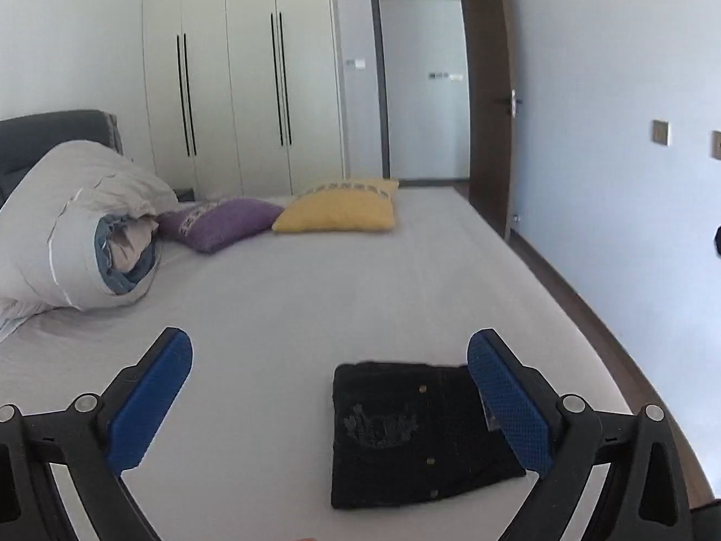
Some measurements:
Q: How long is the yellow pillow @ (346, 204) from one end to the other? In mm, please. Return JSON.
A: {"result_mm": 391}
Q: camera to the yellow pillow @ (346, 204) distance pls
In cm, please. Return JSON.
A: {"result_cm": 122.9}
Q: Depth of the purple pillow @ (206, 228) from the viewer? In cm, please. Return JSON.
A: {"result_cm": 114.8}
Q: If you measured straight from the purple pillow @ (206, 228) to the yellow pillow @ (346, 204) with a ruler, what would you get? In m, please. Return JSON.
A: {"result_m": 0.507}
